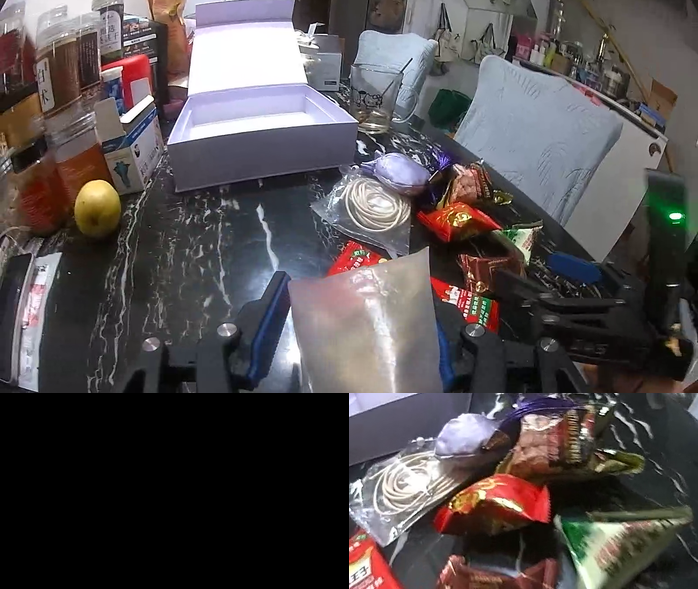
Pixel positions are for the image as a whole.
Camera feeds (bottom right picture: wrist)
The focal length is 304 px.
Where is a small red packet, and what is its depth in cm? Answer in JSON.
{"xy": [493, 505], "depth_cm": 16.1}
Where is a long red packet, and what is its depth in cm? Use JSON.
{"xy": [355, 581], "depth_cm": 15.9}
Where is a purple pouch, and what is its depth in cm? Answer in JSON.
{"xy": [465, 434], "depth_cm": 22.0}
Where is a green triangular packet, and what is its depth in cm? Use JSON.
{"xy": [613, 547], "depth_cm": 13.4}
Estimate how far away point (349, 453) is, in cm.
30.3
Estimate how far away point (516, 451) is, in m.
0.192
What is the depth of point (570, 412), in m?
0.194
